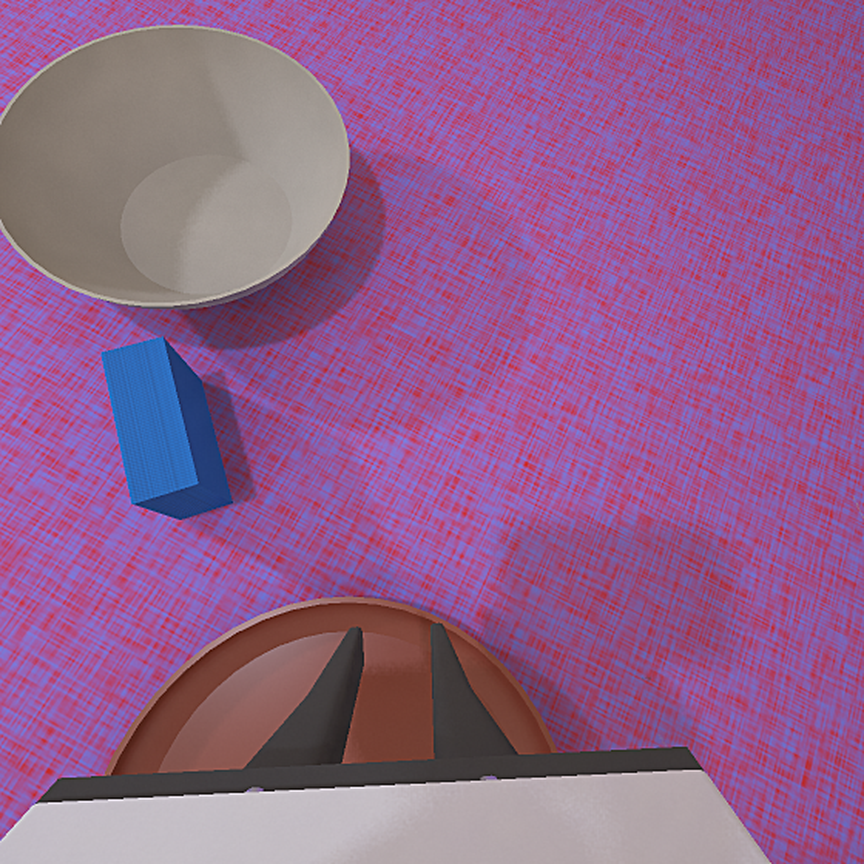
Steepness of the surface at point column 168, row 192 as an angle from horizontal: 0°
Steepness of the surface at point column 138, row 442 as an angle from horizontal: 0°
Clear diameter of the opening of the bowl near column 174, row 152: 0.139 metres
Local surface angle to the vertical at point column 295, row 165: 40°
